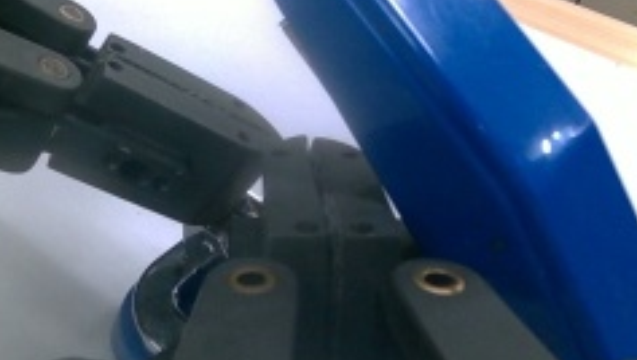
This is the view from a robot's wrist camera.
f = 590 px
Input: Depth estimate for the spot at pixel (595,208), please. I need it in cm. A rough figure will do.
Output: 7 centimetres
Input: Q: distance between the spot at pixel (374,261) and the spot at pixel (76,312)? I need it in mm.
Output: 93 millimetres
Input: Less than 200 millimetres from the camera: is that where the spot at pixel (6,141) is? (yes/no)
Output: Yes
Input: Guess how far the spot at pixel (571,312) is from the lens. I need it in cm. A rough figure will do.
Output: 7 centimetres
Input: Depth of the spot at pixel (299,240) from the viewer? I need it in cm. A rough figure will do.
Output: 7 centimetres
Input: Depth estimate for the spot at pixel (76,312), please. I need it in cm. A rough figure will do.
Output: 13 centimetres
